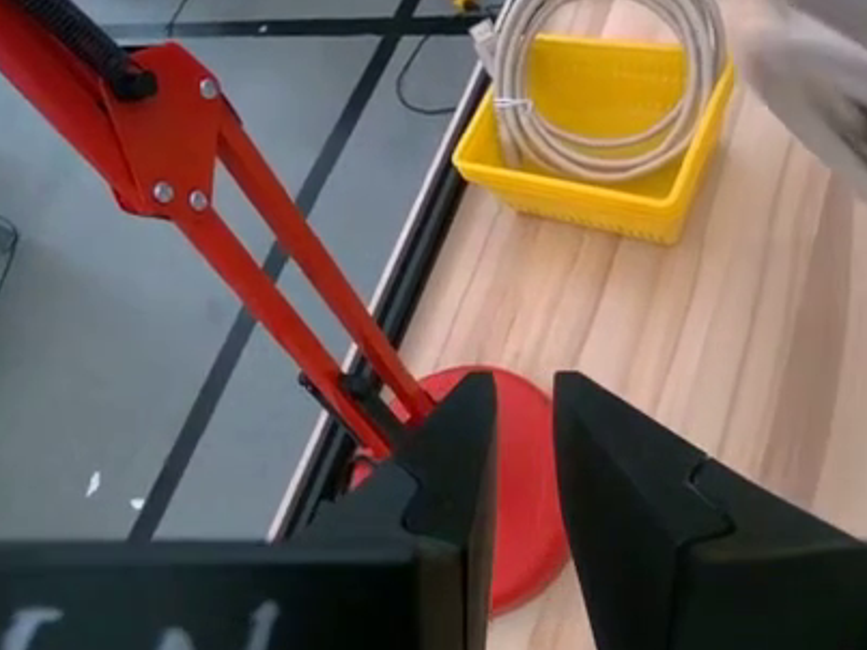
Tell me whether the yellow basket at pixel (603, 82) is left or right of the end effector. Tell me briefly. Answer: My answer: right.
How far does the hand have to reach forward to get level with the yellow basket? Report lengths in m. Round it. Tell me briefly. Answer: 0.39 m ahead.
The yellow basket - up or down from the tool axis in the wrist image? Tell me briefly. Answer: Go up to aim at the yellow basket.
